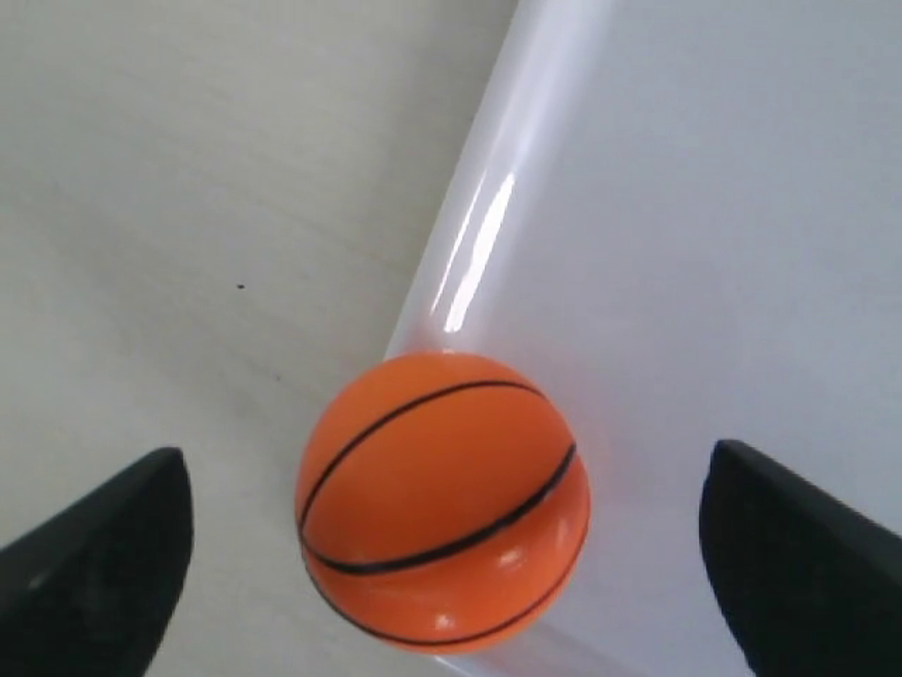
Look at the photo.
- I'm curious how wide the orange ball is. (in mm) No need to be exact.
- That'd be about 54 millimetres.
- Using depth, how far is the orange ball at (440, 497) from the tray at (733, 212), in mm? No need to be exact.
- Approximately 91 millimetres.
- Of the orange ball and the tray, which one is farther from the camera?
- That would be the tray.
